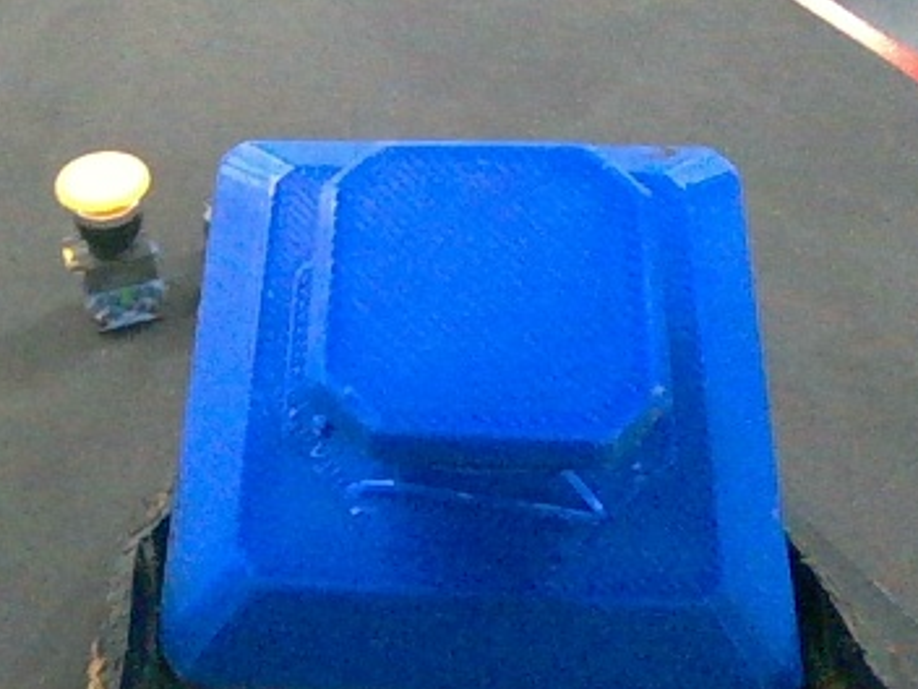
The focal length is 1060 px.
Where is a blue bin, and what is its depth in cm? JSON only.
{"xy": [478, 489], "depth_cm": 6.9}
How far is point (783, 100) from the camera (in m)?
0.680
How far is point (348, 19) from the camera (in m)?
0.757
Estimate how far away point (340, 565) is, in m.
0.071
